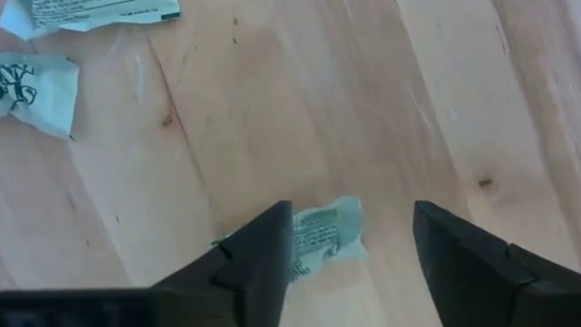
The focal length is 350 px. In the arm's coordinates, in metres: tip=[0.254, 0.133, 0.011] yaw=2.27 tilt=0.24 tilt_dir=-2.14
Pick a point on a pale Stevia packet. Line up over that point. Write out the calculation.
Pale Stevia packet: pixel (31, 79)
Spot straight below the gripper: (361, 202)
Offset right in the picture ≈ -0.115 m
Offset up in the picture ≈ 0.045 m
Picture right, in the arm's axes = (cos(yaw), sin(yaw)) = (cos(2.27), sin(2.27)) = (-0.644, 0.765)
Picture up, in the arm's axes = (-sin(yaw), cos(yaw)) = (-0.765, -0.644)
Move = offset right × picture right + offset up × picture up = -0.115 × (-0.644, 0.765) + 0.045 × (-0.765, -0.644) = (0.040, -0.117) m
New position = tip + move = (0.254, 0.133) + (0.040, -0.117) = (0.294, 0.016) m
Length of the move = √(0.040² + (-0.117)²) = 0.124 m
Lined up already (within 0.02 m)? 0.124 ≥ 0.02, so no
